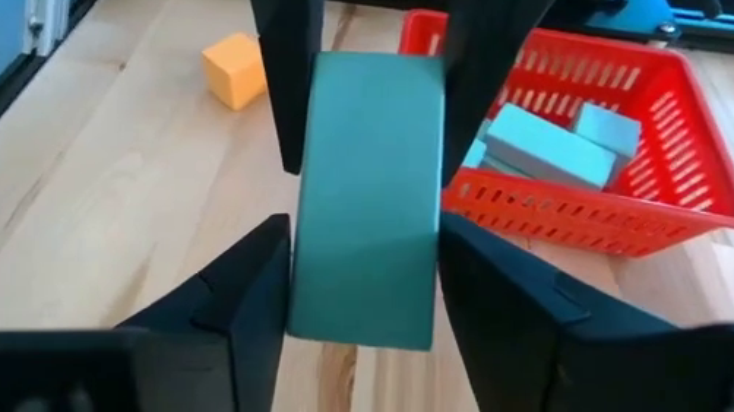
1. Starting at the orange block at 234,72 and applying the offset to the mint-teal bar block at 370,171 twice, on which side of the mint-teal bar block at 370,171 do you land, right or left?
right
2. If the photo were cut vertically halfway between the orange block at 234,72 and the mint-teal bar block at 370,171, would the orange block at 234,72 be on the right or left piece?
left
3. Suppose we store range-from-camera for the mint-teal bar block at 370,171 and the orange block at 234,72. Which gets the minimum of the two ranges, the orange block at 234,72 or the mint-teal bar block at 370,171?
the mint-teal bar block
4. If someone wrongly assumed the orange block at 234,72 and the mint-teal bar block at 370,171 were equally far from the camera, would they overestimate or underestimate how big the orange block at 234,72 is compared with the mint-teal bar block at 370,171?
underestimate
